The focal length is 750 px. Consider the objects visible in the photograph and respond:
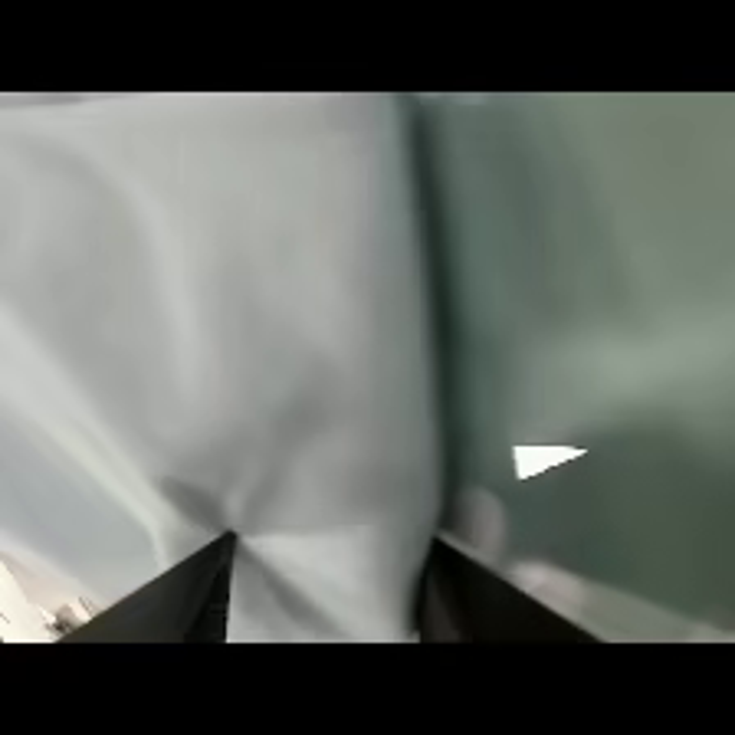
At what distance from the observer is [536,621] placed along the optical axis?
0.137m

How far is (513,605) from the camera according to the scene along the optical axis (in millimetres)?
147

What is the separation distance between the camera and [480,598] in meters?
0.150
